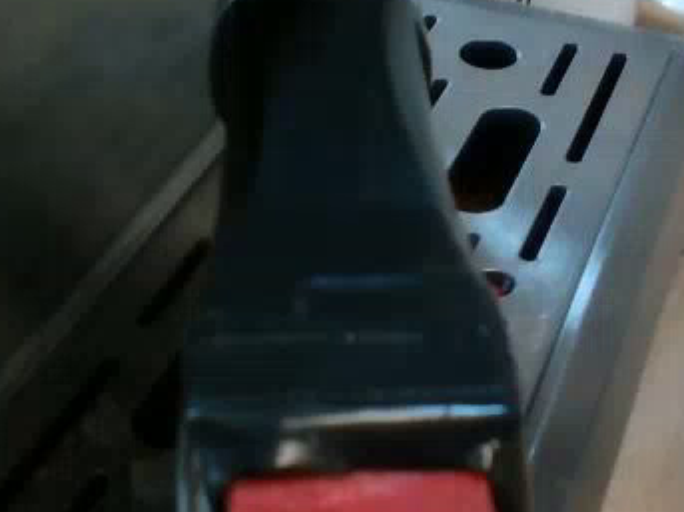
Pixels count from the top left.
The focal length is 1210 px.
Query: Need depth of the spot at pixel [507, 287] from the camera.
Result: 12.2 in
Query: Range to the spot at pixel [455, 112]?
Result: 14.7 in
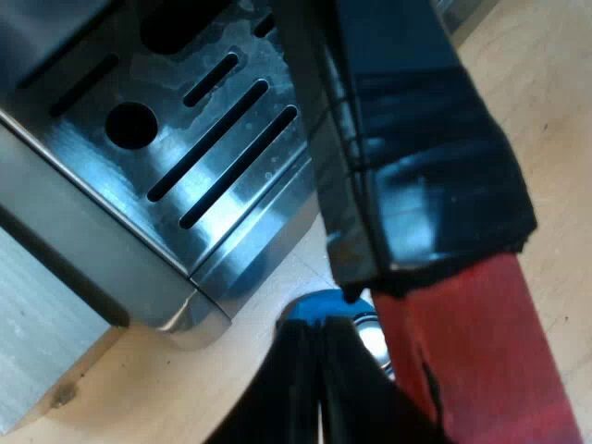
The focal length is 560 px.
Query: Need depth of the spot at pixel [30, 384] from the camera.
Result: 7.7 in
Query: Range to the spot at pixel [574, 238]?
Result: 12.0 in
